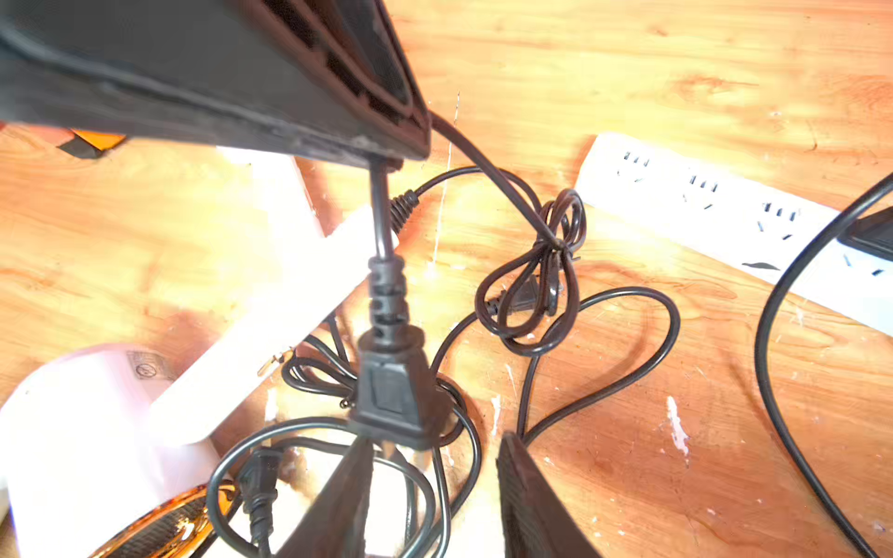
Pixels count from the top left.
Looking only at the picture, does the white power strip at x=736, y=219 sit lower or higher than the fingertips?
higher
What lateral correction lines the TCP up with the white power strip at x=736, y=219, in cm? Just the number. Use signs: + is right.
18.6
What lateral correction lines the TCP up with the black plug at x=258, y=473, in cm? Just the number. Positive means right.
-10.2
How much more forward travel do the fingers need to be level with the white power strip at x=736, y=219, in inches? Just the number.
5.0
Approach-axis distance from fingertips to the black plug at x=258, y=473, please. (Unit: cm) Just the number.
4.7
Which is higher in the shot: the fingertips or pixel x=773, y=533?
the fingertips
